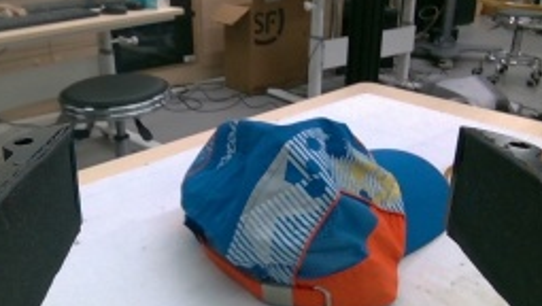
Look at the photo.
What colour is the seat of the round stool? The stool's seat is black.
How far is the spot at (421,71) from me, looking through this camera? 3299 mm
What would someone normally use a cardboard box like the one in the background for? It is normally used for packing, shipping or storing things.
How far into the scene is the cap at (302,211), counting from the camera? 288 mm
I'd like the distance from the camera to the spot at (92,73). 1950 mm
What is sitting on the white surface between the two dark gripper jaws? It is a baseball-style cap.
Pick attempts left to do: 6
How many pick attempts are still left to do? There are 6 pick attempts left to do.
